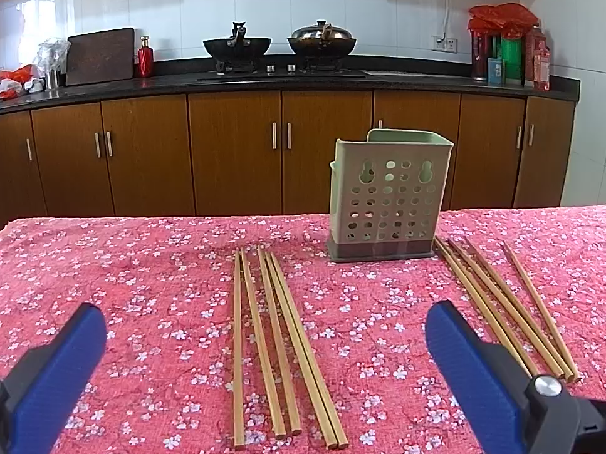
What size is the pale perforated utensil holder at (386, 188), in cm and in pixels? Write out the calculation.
Physical size ≈ 15.7 cm
Edge pixels: (388, 258), (392, 129)
Size in pixels = √((392 - 388)² + (258 - 129)²) = 129 px
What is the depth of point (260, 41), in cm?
163.2
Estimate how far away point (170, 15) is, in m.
1.908
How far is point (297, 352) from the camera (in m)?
0.297
